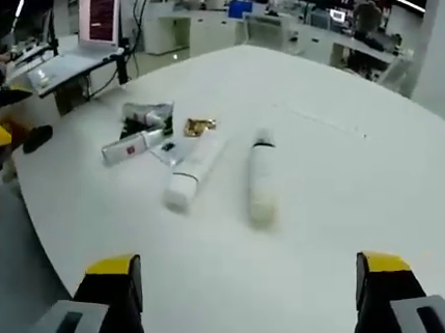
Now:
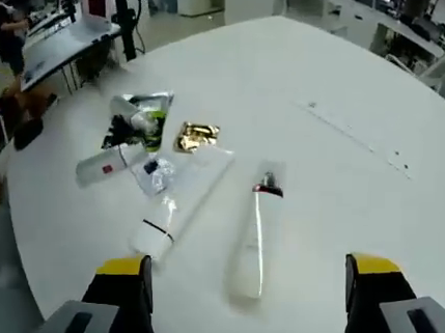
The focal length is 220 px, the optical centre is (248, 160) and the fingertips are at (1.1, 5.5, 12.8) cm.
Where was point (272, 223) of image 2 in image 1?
[272, 162]
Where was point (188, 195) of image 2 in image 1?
[205, 156]
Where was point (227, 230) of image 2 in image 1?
[238, 179]
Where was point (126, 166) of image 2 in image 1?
[146, 148]
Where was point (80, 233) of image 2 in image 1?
[109, 200]
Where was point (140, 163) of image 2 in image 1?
[158, 145]
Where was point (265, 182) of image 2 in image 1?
[260, 140]
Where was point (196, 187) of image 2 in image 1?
[210, 152]
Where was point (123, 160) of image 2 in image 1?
[145, 142]
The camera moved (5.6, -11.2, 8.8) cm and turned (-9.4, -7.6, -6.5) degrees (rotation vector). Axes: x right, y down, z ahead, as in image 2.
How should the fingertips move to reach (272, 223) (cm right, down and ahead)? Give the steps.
Same point in image 1: (272, 162)
Lens distortion: small
Corrected for the turn = (272, 162) rotated by (9.4, 7.6, 6.5) degrees = (304, 130)
Shift in y = 130 - 223 = -93 px
Pixels from centre = 130 - 160 = -30 px
Depth = (focal length * move down - pixels from centre * move ahead) / shift = (220 * (-11.2) - (-30) * 8.8) / (-93) = (-2464 - (-264)) / (-93) = -2200 / (-93) = 23.7 cm
Right of the camera ~ 2.7 cm
Down from the camera ~ 7.0 cm
Offset = (right, down, depth) - fingertips = (2.7, 7.0, 23.7) - (1.1, 5.5, 12.8) = (1.6, 1.5, 10.9) cm
Is that point where the fingertips would close? no
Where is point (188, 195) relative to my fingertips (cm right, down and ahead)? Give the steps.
Same point in image 1: (205, 156)
Lens distortion: small
Corrected for the turn = (205, 156) rotated by (9.4, 7.6, 6.5) degrees = (237, 117)
Shift in y = 117 - 195 = -78 px
Pixels from centre = 117 - 160 = -43 px
Depth = (focal length * move down - pixels from centre * move ahead) / shift = (220 * (-11.2) - (-43) * 8.8) / (-78) = (-2464 - (-378.4)) / (-78) = -2085.6 / (-78) = 26.7 cm
Right of the camera ~ -7.5 cm
Down from the camera ~ 4.5 cm
Offset = (right, down, depth) - fingertips = (-7.5, 4.5, 26.7) - (1.1, 5.5, 12.8) = (-8.6, -1.0, 13.9) cm
Is that point where the fingertips would close? no
